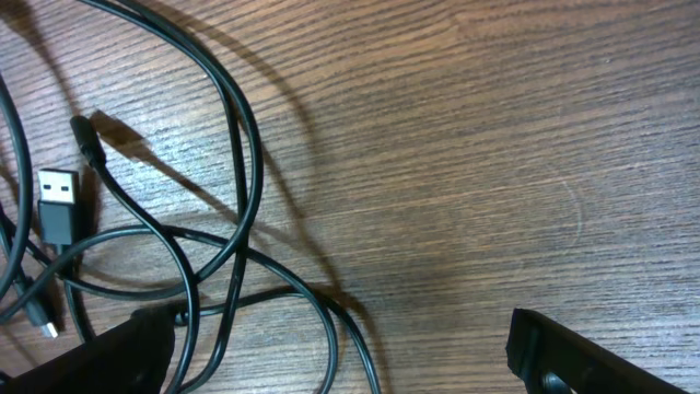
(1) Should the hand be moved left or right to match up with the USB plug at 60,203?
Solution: left
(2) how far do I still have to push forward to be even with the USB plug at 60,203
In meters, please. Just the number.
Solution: 0.050
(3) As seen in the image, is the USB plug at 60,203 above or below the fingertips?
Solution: above
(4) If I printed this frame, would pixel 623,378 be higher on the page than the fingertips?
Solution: no
